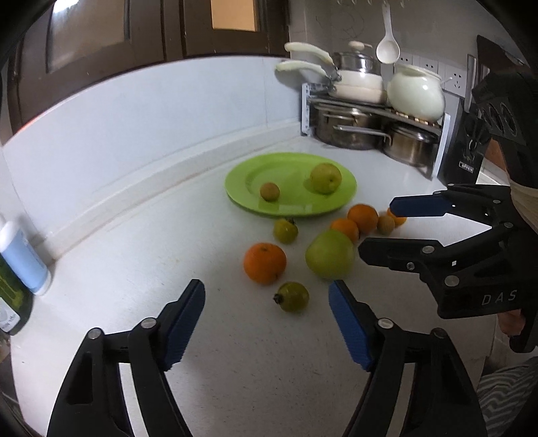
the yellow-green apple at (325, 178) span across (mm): 50
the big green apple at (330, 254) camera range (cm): 18
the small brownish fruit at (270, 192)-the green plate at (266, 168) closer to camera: small brownish fruit
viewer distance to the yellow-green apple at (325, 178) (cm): 29
